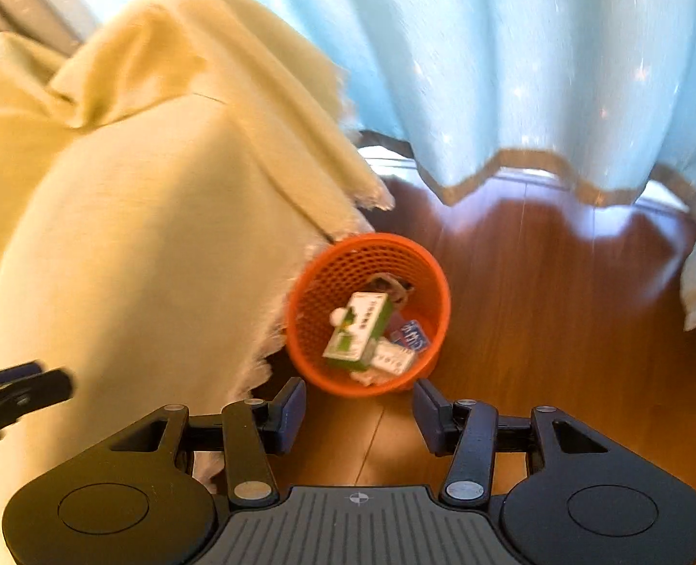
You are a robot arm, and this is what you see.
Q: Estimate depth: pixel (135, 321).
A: 335 mm
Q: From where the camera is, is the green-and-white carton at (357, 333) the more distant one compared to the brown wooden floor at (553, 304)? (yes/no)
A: No
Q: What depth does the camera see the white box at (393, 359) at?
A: 428 mm
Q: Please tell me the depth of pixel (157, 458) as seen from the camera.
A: 60 mm
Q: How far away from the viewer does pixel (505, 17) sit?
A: 353 mm
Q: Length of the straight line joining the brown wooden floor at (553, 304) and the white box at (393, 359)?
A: 327 mm
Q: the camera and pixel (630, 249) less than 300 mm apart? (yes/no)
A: No
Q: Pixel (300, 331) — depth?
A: 467 mm
